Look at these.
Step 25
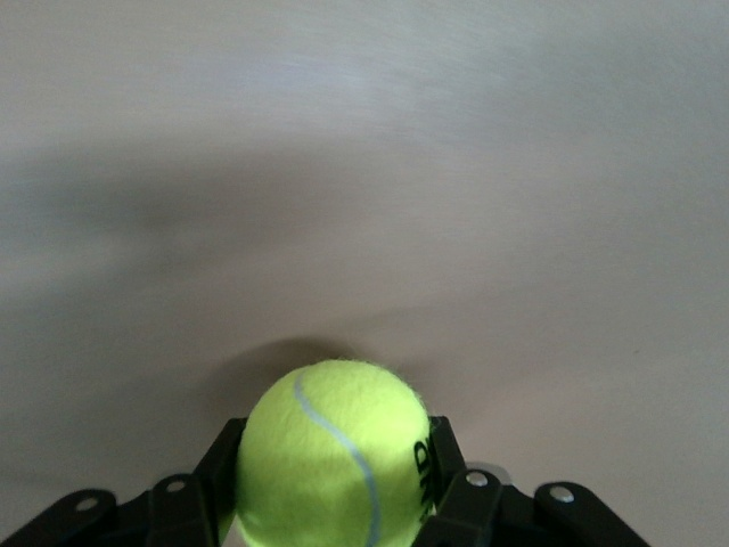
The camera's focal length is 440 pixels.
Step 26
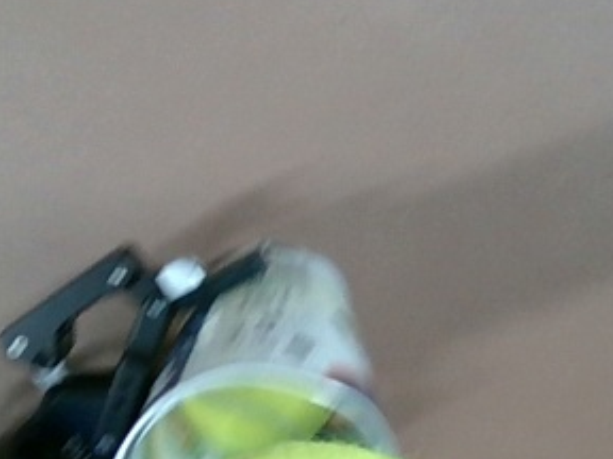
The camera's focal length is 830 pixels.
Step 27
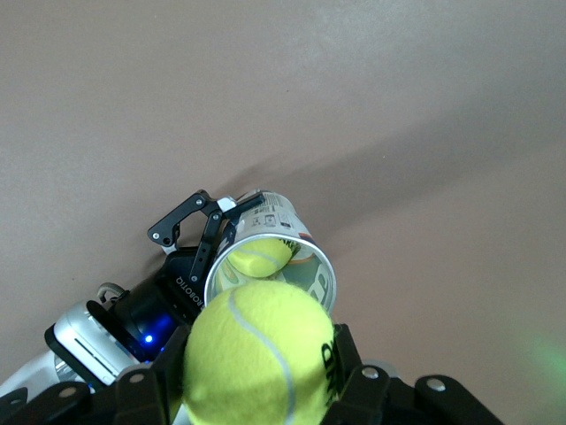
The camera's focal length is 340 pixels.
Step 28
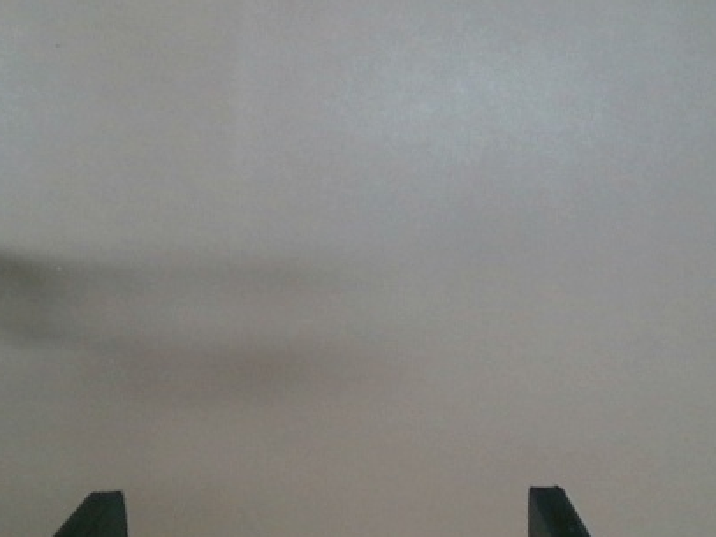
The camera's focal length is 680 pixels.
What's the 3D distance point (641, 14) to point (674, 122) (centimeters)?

10.0

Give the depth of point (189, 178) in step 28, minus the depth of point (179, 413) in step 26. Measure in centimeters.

38.0

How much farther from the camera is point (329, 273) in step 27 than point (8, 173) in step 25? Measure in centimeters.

7.2

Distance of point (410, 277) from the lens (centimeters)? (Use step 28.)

62.8

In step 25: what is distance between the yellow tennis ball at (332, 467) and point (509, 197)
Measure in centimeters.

11.6

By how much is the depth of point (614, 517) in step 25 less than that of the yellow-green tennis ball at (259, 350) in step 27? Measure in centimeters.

2.3

